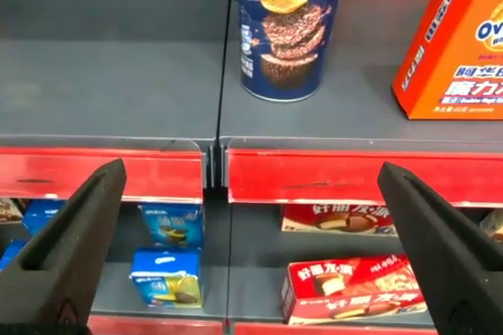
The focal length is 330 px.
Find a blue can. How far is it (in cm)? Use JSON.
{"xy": [288, 45], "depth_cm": 23.4}
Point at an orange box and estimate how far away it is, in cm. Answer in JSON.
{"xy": [475, 61], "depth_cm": 20.5}
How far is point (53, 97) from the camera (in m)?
0.277
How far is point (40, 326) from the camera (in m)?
0.062
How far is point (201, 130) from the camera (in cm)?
24.7
